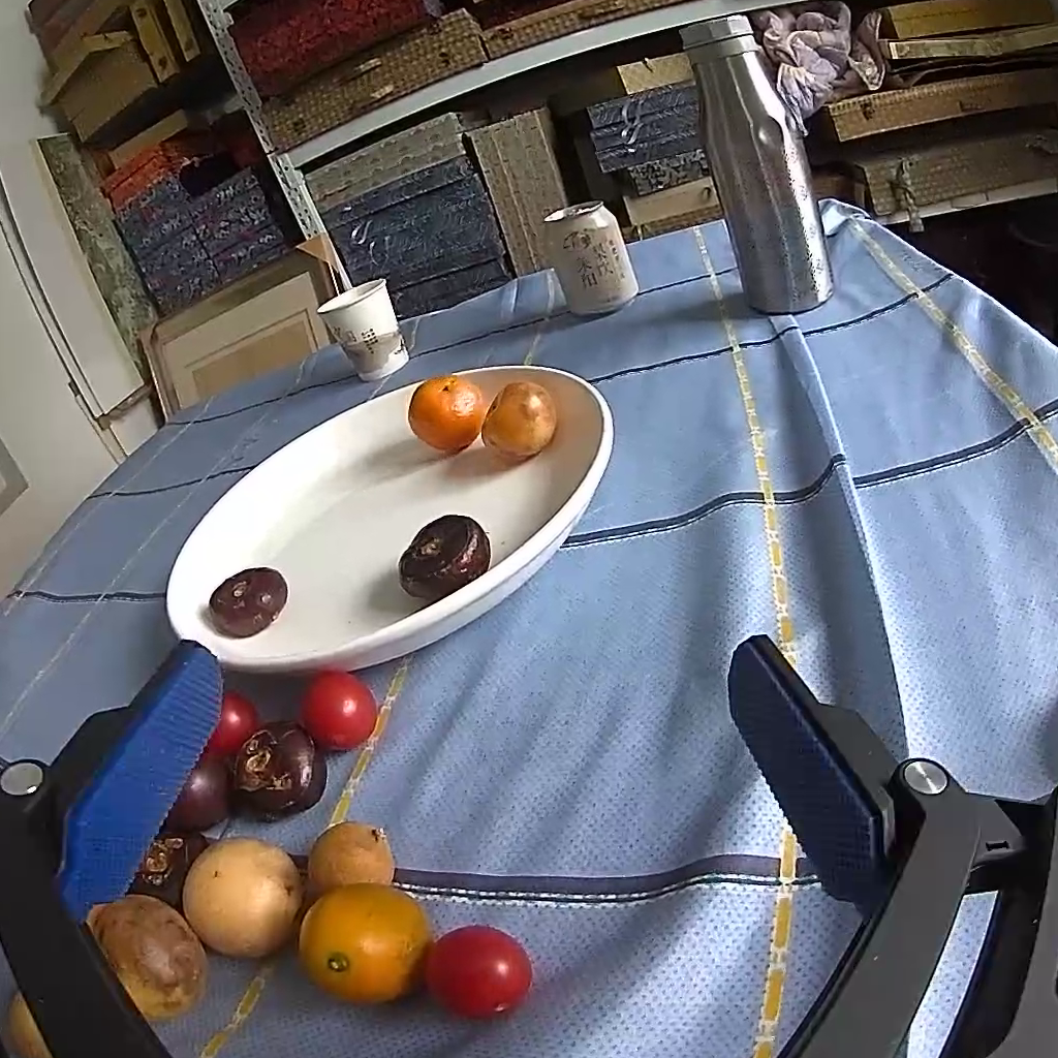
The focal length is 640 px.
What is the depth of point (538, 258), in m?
1.40
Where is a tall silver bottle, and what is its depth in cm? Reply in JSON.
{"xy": [757, 155], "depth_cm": 35.3}
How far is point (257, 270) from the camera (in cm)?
147.9
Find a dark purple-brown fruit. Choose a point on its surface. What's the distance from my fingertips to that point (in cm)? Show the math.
Where the fingertips would meet: pixel (482, 641), depth: about 12.9 cm
Dark purple-brown fruit: pixel (447, 552), depth: about 26.5 cm
Forward = object depth - fingertip depth = 26.5 - 12.9 = 13.6 cm
Right of the fingertips: about -1.3 cm
Down from the fingertips: about 0.0 cm
Distance = sqrt(forward^2 + right^2 + down^2) = sqrt(13.6^2 + (-1.3)^2 + 0.0^2) = 13.7 cm
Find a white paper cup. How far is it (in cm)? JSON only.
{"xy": [361, 318], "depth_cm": 58.0}
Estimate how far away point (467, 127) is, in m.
1.31
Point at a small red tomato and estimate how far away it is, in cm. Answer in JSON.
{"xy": [475, 966], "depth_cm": 12.0}
